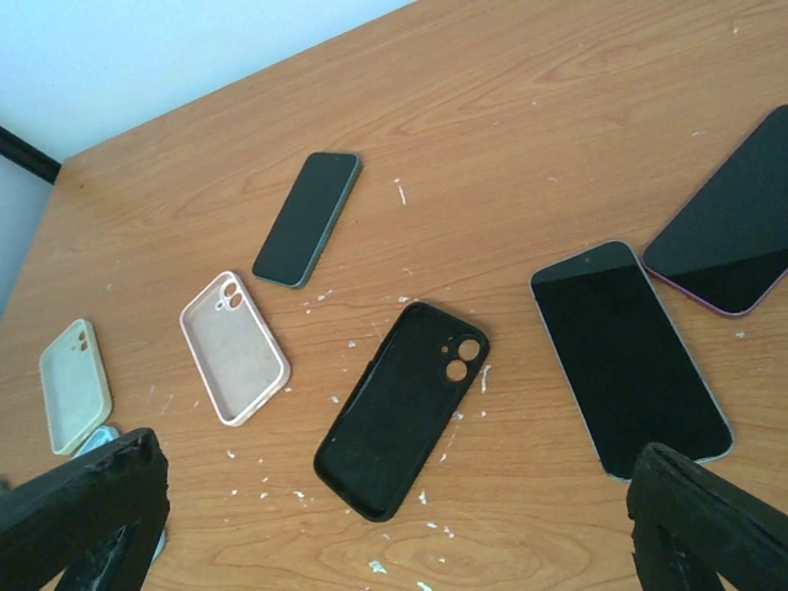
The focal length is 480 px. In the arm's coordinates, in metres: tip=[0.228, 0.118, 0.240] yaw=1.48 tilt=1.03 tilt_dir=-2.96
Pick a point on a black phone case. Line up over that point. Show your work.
Black phone case: at (384, 434)
Where the gripper would land: (566, 516)
Offset right in the picture ~ -0.117 m
Offset up in the picture ~ 0.058 m
Picture right, in the arm's axes = (cos(yaw), sin(yaw)) = (cos(1.48), sin(1.48)) = (0.091, 0.996)
Picture up, in the arm's axes = (-sin(yaw), cos(yaw)) = (-0.996, 0.091)
Move = offset right * picture right + offset up * picture up = -0.117 * (0.091, 0.996) + 0.058 * (-0.996, 0.091) = (-0.068, -0.111) m
New position = tip + move = (0.228, 0.118) + (-0.068, -0.111) = (0.160, 0.007) m
Distance to move = sqrt((-0.068)**2 + (-0.111)**2) = 0.130 m
Lined up before moving (within 0.02 m)? 0.130 >= 0.02, so no
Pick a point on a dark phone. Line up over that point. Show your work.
Dark phone: at (633, 376)
Where the gripper would land: (566, 516)
Offset right in the picture ~ 0.052 m
Offset up in the picture ~ 0.076 m
Picture right, in the arm's axes = (cos(yaw), sin(yaw)) = (cos(1.48), sin(1.48)) = (0.091, 0.996)
Picture up, in the arm's axes = (-sin(yaw), cos(yaw)) = (-0.996, 0.091)
Move = offset right * picture right + offset up * picture up = 0.052 * (0.091, 0.996) + 0.076 * (-0.996, 0.091) = (-0.071, 0.059) m
New position = tip + move = (0.228, 0.118) + (-0.071, 0.059) = (0.157, 0.177) m
Distance to move = sqrt((-0.071)**2 + 0.059**2) = 0.092 m
Lined up before moving (within 0.02 m)? 0.092 >= 0.02, so no
